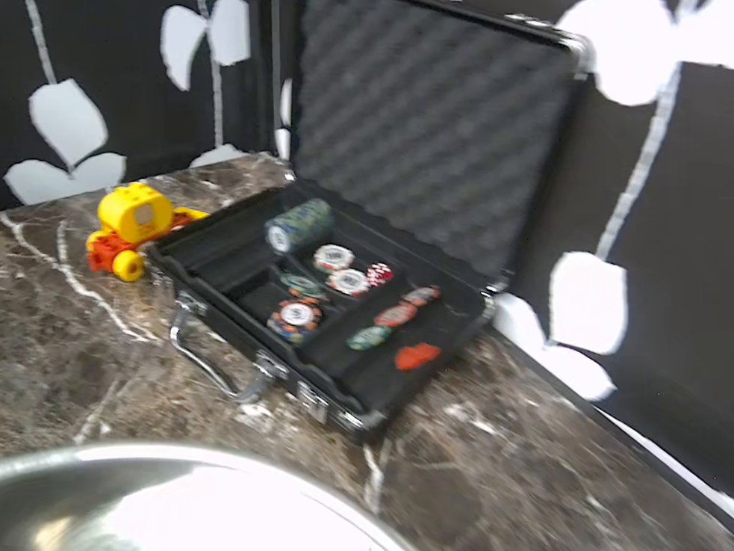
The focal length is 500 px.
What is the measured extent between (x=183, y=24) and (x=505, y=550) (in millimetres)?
663

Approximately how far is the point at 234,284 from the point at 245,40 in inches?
15.52

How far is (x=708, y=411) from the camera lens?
0.395 m

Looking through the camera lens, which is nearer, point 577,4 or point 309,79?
point 577,4

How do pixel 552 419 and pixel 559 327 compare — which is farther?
pixel 559 327

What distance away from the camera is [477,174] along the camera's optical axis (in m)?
0.473

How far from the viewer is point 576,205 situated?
0.443m

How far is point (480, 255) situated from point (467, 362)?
0.326 feet

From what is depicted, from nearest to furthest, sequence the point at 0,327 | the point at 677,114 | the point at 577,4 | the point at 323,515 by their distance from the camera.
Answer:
1. the point at 323,515
2. the point at 677,114
3. the point at 577,4
4. the point at 0,327

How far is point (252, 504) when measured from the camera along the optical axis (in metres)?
0.181

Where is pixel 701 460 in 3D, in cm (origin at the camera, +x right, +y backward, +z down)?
(27.5, -40.7, 14.3)

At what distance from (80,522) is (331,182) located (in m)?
0.454

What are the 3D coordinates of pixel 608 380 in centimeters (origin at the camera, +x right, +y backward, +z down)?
(22.0, -45.8, 9.2)

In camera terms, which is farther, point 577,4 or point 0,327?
point 0,327

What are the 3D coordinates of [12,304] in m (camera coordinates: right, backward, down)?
(-0.333, -0.461, 0.027)

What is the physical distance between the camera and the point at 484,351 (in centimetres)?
48.3

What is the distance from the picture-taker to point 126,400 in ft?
1.286

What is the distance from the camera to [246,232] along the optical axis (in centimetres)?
56.0

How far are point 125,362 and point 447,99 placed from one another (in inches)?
14.00

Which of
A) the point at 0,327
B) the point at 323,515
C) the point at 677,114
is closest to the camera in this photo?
the point at 323,515

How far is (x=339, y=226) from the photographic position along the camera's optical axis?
571mm

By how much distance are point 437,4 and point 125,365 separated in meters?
0.388

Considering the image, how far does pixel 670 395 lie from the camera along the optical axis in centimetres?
41.6
